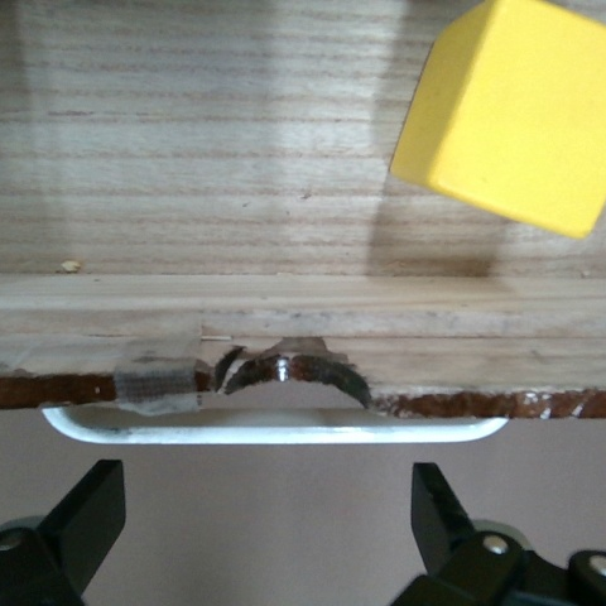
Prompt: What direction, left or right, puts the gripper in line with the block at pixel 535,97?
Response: right

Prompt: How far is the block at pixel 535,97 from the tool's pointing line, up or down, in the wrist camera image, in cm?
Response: Moving 11.8 centimetres up aligns it.

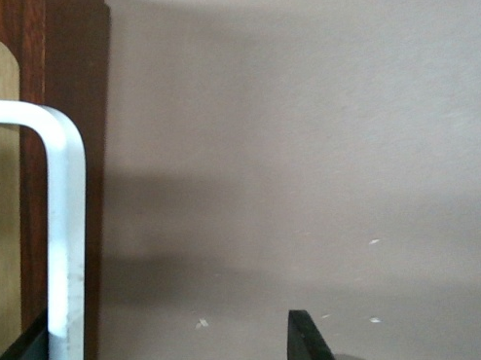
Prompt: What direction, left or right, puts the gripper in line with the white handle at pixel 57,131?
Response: left

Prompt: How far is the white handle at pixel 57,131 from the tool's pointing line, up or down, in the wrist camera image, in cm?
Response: Moving 8.4 centimetres up aligns it.

